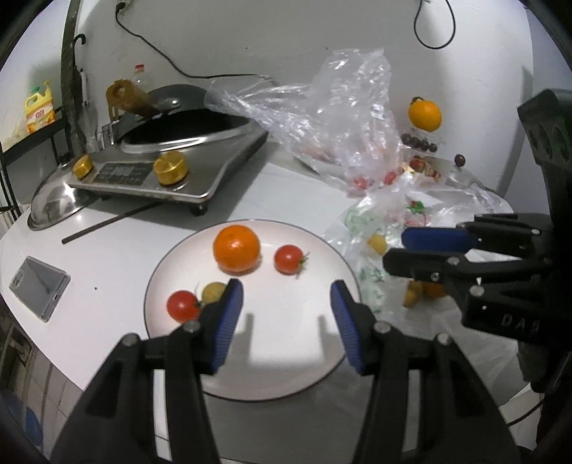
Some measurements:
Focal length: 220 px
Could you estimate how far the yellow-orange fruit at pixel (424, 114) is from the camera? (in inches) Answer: 16.6 in
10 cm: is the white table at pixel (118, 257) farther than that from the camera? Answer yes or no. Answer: Yes
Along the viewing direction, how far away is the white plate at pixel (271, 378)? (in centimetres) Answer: 13.1 cm
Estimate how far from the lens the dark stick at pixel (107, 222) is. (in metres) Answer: 0.259 m
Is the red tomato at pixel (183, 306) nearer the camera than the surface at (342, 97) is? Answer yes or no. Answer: Yes
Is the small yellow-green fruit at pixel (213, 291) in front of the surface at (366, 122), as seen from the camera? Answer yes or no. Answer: Yes
